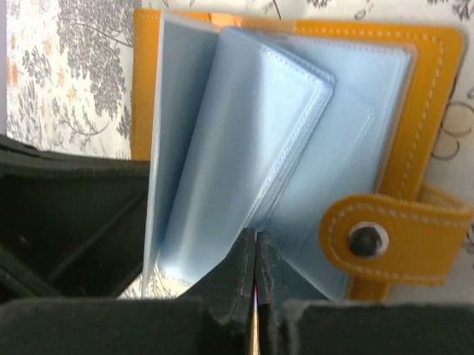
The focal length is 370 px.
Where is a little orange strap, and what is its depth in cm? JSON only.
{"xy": [419, 227], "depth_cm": 8.9}
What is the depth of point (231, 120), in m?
0.135
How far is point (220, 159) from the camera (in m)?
0.140
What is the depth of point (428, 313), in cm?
3.4
